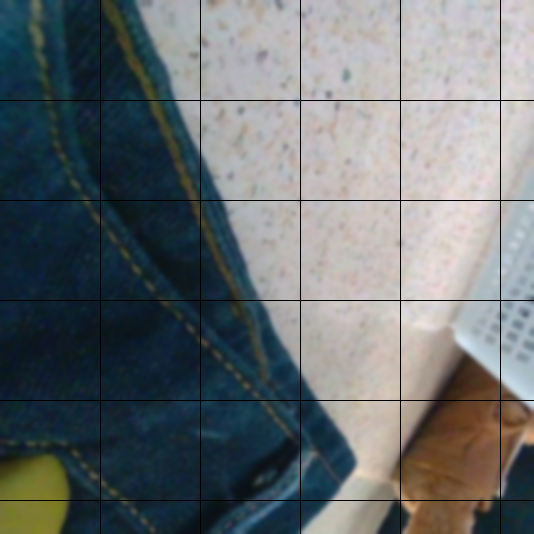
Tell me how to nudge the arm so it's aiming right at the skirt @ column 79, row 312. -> Left: 39 millimeters; up: 31 millimeters
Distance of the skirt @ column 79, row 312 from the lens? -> Around 87 millimeters
